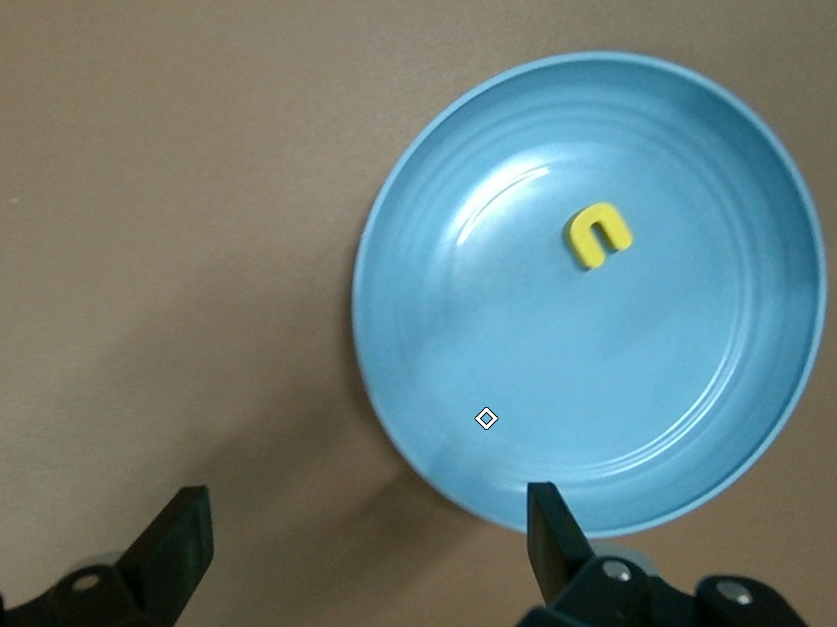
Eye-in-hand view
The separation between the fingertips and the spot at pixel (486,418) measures 3.3 in.
